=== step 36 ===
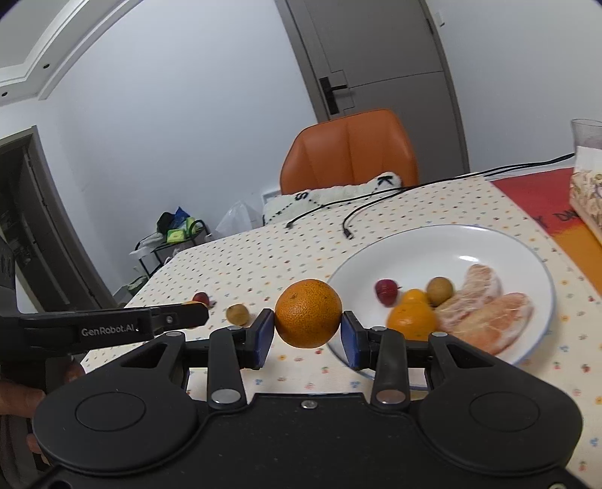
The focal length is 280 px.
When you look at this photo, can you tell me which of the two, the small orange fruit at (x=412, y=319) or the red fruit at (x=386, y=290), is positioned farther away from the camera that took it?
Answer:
the red fruit
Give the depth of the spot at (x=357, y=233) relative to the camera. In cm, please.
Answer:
44.1 centimetres
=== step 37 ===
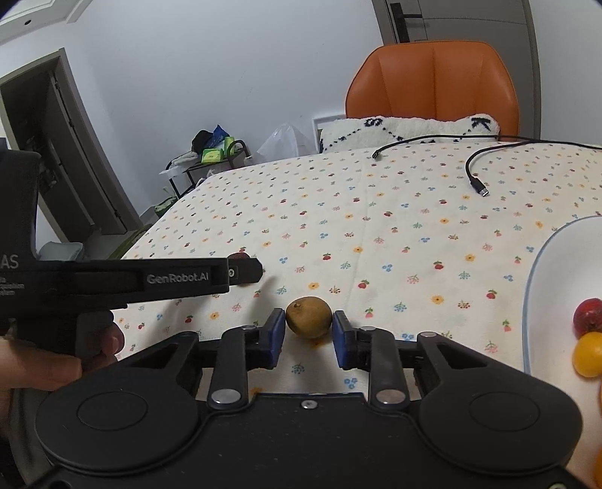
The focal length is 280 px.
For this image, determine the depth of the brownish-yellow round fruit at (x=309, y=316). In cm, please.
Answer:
14.1 centimetres
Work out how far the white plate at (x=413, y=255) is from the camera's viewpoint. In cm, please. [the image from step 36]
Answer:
29.8 centimetres
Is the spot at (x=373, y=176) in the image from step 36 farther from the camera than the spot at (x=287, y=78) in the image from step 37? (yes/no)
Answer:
no
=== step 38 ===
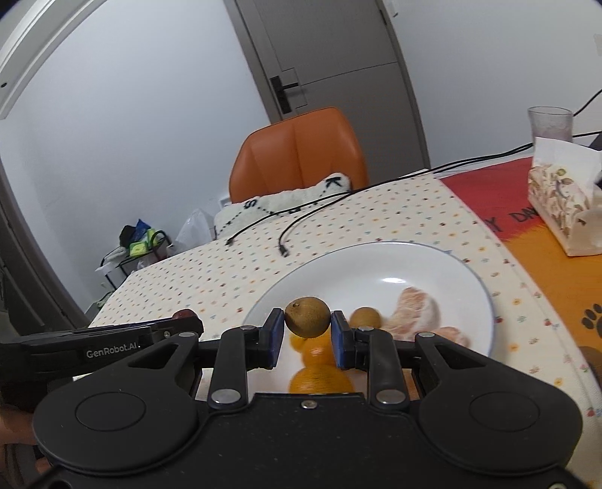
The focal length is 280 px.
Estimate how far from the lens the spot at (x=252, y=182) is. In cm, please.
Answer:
91.9 centimetres
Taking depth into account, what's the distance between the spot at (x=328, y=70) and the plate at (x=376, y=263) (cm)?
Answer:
154.8 centimetres
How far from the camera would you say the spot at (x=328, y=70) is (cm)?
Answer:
141.0 centimetres
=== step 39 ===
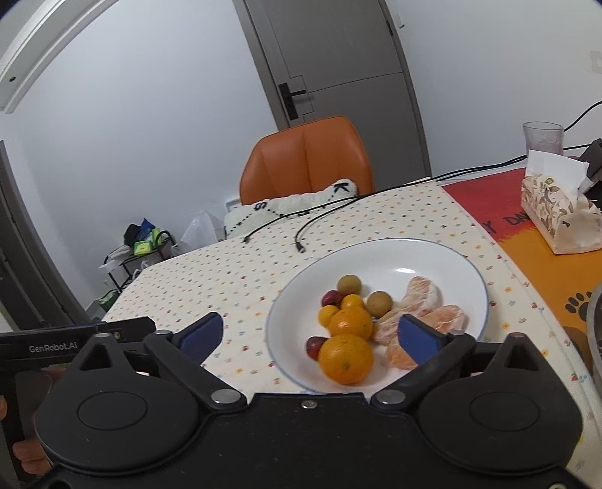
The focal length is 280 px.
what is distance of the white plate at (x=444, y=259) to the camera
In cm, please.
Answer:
27.2 centimetres
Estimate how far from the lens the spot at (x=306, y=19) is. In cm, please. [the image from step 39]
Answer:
127.8 centimetres
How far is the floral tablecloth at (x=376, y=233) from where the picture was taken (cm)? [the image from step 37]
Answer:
23.7 centimetres
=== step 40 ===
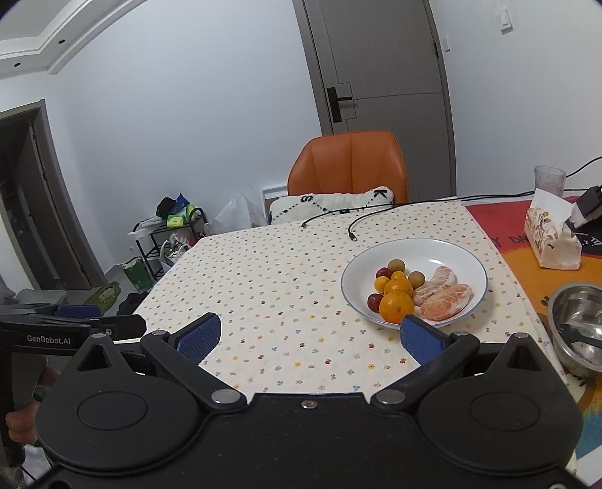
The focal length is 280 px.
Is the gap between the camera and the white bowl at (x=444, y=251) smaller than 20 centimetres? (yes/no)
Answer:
no
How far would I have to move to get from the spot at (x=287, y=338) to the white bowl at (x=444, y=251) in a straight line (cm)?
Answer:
27.9 centimetres
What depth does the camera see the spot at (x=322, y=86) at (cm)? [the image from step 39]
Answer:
149.6 centimetres
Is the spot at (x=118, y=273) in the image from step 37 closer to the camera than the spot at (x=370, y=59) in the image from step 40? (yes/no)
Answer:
yes
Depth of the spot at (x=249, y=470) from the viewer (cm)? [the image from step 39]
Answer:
3.6 centimetres
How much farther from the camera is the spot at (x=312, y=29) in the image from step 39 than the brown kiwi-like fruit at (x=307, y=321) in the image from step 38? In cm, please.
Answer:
117.8 centimetres
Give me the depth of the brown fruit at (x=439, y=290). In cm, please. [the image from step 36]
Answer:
23.0 centimetres
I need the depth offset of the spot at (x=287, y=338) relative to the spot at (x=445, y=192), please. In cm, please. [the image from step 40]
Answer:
-147.4 centimetres
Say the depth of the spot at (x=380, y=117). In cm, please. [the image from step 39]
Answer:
159.0 centimetres
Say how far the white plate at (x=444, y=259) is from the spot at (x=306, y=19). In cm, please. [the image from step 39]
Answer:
172.3 centimetres
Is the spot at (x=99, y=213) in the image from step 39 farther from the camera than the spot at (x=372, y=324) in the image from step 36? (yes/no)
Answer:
yes
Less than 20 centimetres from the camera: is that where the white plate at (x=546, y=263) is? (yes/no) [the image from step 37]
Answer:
yes
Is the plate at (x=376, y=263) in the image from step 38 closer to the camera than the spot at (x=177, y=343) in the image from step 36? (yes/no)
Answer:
no
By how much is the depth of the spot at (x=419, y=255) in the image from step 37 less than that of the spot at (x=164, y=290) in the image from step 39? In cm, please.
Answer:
29.2 centimetres
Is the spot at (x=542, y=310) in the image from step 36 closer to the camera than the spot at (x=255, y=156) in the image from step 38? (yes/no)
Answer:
yes
